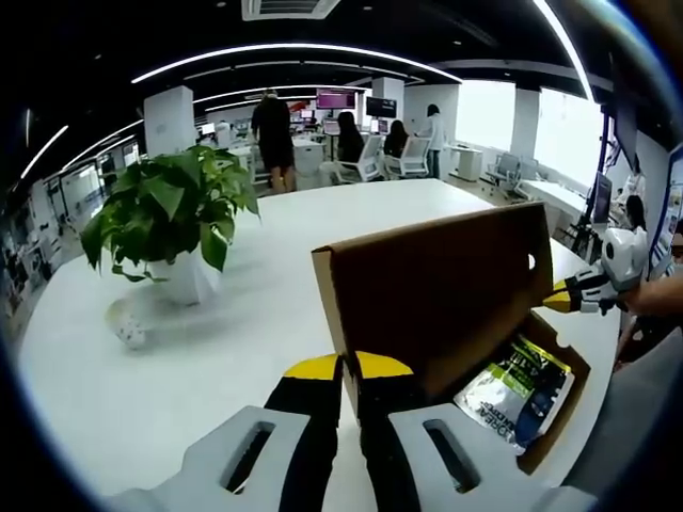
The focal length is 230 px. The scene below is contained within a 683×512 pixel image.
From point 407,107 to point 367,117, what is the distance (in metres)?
3.169

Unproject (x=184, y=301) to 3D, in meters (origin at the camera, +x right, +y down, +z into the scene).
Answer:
(-0.338, 0.096, 0.364)

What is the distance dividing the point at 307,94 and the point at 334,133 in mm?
3978

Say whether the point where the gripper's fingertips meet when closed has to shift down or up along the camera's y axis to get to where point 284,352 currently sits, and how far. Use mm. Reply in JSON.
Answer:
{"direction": "down", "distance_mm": 99}

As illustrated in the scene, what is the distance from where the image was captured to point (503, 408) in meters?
0.165

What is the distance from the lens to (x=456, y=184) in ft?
13.122

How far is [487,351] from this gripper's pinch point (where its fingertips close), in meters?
0.194

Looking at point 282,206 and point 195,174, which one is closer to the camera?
point 195,174

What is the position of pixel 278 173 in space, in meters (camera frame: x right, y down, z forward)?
(-0.881, -1.002, 2.570)

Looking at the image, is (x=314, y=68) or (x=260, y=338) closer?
(x=260, y=338)

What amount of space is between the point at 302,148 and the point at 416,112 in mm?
4653

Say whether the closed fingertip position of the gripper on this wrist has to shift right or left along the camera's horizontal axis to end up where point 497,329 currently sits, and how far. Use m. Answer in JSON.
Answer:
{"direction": "right", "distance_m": 0.175}

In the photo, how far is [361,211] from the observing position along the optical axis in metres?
0.751

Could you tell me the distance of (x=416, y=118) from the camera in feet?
18.207

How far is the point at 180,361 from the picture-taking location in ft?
0.875

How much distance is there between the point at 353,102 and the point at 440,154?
1708 mm

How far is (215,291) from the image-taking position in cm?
41.4

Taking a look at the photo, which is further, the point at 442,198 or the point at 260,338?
the point at 442,198

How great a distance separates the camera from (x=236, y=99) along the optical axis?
4.702 meters

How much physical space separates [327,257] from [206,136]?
6436mm

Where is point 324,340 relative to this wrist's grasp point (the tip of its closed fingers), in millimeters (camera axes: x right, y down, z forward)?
(-35, 85, 210)

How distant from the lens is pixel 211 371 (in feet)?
0.869

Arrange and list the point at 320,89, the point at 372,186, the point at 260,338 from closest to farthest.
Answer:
1. the point at 260,338
2. the point at 372,186
3. the point at 320,89

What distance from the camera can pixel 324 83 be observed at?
523.1 cm

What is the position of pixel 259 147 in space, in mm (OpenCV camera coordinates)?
(-1072, -1280, 2343)

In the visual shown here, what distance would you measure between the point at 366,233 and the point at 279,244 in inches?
9.48

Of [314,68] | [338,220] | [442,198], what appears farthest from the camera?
[314,68]
